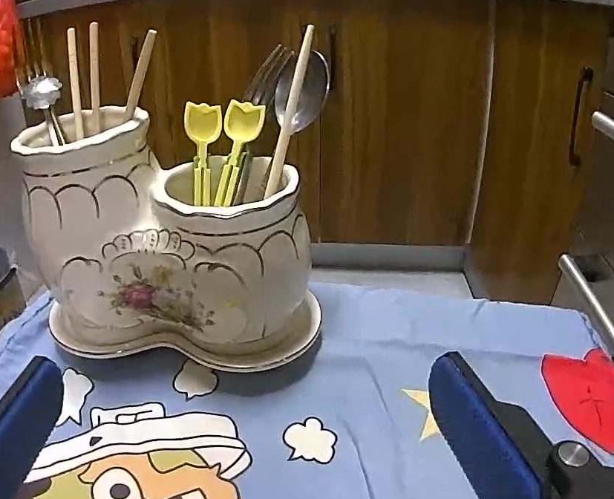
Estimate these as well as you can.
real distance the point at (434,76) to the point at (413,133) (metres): 0.147
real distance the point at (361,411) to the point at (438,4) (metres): 0.936
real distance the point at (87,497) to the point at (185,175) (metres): 0.192
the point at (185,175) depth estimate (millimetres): 263
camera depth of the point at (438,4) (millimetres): 889
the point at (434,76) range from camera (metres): 0.978
